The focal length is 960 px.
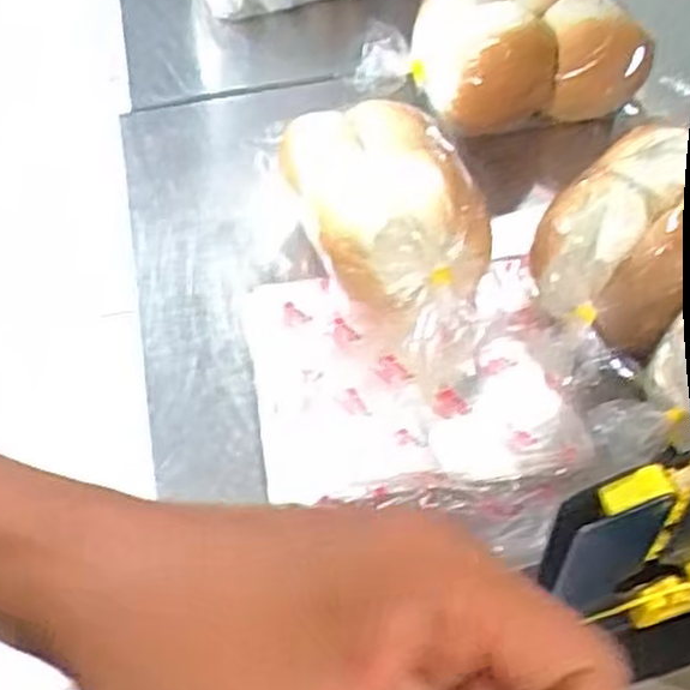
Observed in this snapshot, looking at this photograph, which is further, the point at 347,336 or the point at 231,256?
the point at 231,256

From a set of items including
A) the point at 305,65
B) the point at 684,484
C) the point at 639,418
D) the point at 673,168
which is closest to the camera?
the point at 684,484

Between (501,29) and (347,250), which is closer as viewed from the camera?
(347,250)

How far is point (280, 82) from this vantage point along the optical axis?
0.789 meters

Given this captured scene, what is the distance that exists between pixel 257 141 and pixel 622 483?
1.250 feet

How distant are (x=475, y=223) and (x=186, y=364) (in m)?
0.205

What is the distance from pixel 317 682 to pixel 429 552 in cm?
3.5

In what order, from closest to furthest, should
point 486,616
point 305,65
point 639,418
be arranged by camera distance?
point 486,616
point 639,418
point 305,65

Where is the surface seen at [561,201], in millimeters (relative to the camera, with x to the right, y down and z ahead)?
(129, -86, 586)

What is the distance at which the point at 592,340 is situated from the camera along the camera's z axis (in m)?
0.543

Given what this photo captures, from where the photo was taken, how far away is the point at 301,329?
2.026 feet

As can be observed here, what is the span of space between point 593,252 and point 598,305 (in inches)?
1.22

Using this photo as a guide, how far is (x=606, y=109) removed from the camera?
0.726 metres

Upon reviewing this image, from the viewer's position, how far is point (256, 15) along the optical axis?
858mm

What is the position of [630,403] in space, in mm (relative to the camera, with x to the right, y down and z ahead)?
(151, 31, 519)

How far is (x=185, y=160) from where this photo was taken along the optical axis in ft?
2.398

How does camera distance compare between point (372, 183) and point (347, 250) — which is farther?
point (372, 183)

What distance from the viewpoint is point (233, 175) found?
0.690 m

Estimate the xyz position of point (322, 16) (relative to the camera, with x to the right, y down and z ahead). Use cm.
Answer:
(-2.0, -28.8, 84.4)

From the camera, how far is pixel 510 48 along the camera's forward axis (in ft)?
2.183

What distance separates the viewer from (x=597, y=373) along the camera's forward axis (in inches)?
21.31

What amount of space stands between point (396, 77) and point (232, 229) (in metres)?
0.161

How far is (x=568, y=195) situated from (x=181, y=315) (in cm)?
26.0
